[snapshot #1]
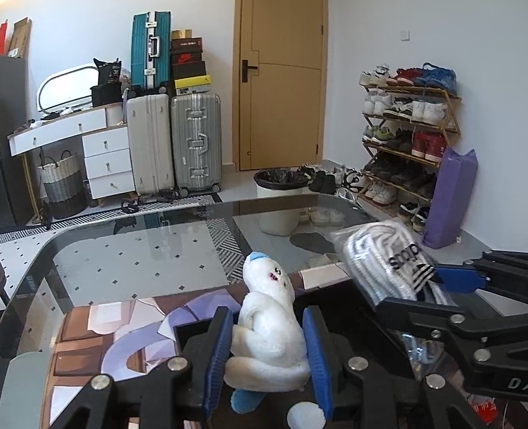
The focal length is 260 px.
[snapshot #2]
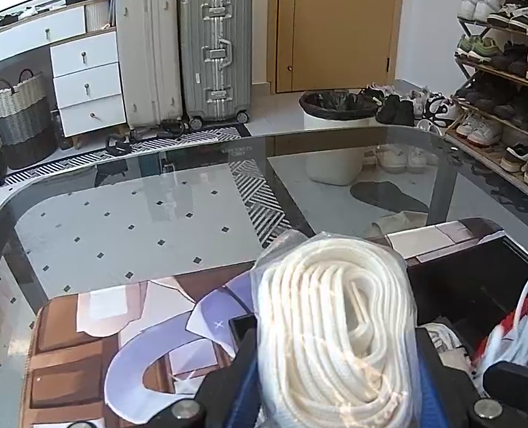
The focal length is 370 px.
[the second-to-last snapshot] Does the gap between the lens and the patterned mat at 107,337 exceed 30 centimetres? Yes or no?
no

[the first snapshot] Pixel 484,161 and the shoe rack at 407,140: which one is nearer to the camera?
pixel 484,161

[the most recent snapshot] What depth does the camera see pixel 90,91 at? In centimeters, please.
145 centimetres

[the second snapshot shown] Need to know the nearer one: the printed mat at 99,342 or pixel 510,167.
the printed mat at 99,342

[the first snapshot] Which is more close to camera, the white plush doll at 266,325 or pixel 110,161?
the white plush doll at 266,325

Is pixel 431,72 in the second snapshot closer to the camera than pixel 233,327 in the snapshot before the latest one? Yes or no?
no

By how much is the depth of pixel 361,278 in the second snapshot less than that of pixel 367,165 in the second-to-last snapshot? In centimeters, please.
147 centimetres

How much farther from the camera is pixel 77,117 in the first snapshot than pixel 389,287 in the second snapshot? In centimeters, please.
111 centimetres

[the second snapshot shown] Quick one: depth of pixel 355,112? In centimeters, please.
105 centimetres

